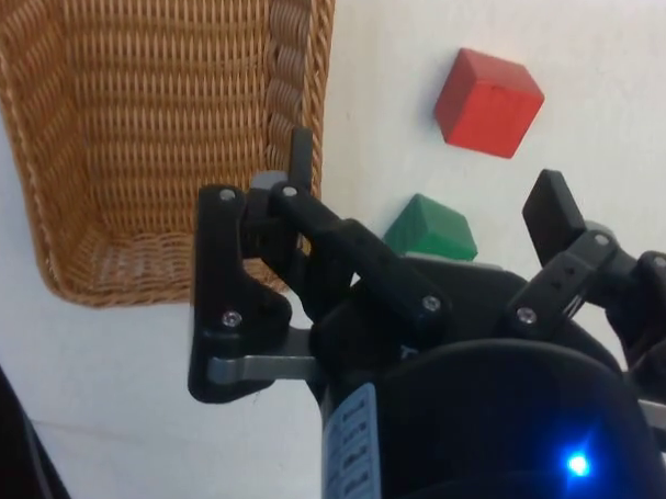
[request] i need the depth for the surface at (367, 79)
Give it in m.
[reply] Estimated at 0.469 metres.
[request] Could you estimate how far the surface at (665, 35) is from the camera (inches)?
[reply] Its depth is about 18.2 inches.
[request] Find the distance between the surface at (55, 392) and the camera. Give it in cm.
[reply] 64.7 centimetres.
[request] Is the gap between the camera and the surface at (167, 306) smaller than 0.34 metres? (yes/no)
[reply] no
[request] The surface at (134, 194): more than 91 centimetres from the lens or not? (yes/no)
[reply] no
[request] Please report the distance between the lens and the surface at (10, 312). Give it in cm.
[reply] It's 57.8 centimetres away.
